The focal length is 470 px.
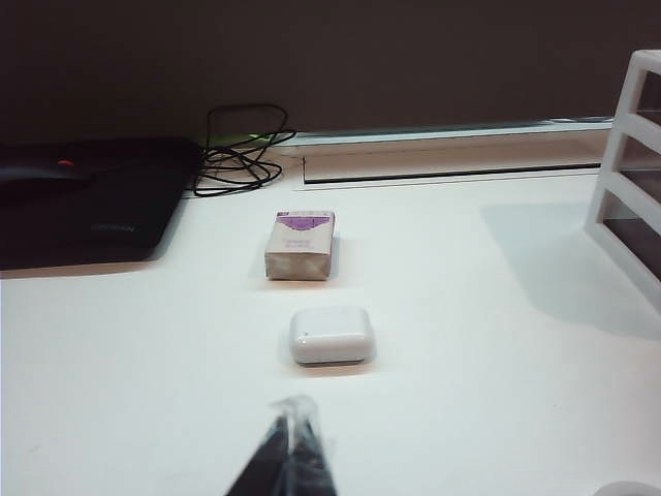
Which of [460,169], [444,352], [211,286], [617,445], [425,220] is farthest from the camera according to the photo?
[460,169]

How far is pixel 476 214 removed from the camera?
0.488 metres

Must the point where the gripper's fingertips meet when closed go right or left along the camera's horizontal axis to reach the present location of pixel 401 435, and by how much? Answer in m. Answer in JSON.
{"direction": "right", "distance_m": 0.044}

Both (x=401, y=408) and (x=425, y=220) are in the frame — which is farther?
(x=425, y=220)

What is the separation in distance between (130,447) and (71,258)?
23.6 centimetres

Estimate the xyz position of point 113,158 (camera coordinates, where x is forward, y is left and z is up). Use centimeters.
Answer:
(58.1, 27.9, 11.2)

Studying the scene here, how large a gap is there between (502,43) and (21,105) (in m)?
0.651

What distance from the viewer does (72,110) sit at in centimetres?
64.5

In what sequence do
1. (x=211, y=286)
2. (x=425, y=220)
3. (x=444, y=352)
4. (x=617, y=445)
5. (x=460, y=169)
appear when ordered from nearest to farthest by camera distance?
(x=617, y=445), (x=444, y=352), (x=211, y=286), (x=425, y=220), (x=460, y=169)

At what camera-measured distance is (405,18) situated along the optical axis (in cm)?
59.7

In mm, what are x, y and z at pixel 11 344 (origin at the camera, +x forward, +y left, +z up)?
(340, 237, -69)

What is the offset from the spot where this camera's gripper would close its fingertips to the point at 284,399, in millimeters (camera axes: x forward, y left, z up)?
(196, 25, -55)

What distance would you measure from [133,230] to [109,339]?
0.429 feet

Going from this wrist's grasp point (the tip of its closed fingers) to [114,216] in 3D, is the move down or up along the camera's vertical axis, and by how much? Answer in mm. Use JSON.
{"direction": "up", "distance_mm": 70}

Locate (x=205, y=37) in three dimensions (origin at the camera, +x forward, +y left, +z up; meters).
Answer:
(0.601, 0.171, 0.270)

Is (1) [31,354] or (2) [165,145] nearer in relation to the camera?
(1) [31,354]

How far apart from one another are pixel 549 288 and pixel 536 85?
15.27 inches

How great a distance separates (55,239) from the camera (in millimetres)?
434

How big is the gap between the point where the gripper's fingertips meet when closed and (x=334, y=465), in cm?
17.6

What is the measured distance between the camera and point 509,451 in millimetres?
257

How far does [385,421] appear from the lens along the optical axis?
0.275 m

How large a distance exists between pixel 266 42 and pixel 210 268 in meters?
0.341

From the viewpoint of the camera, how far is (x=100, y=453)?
26.3cm

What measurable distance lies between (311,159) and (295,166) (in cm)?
3.1

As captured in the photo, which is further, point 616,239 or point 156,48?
point 156,48

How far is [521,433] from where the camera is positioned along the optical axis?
26.6 cm

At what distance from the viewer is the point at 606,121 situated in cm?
68.1
